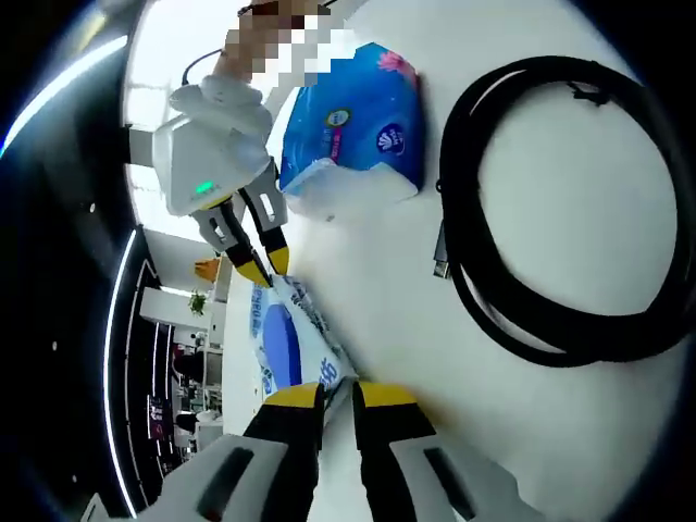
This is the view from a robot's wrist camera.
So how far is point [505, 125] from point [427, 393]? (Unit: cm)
About 13.1cm apart.
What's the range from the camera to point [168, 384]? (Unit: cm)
351.1cm or so.
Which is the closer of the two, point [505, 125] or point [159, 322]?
The closer one is point [505, 125].
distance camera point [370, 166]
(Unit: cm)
I'd say 10.5cm.
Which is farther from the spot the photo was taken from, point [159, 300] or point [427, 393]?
Point [159, 300] is deeper.
